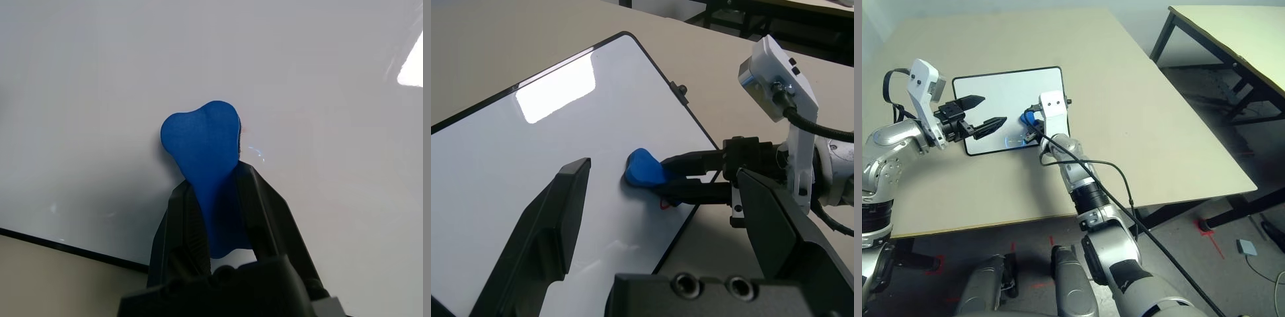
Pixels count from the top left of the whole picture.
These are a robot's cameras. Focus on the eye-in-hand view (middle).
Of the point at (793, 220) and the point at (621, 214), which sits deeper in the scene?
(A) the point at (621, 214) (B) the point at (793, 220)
A
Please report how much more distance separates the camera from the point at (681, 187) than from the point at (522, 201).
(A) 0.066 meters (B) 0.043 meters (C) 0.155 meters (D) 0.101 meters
B
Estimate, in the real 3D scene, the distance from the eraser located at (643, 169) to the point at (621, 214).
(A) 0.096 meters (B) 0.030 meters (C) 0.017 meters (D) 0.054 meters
D
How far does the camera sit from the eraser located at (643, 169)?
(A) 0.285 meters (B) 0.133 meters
A
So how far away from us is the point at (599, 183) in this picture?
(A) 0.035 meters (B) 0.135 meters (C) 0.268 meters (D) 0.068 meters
C
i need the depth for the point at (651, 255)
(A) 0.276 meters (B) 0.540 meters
A
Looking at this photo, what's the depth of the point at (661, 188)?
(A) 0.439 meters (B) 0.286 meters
B
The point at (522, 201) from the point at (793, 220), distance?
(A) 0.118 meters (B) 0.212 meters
B
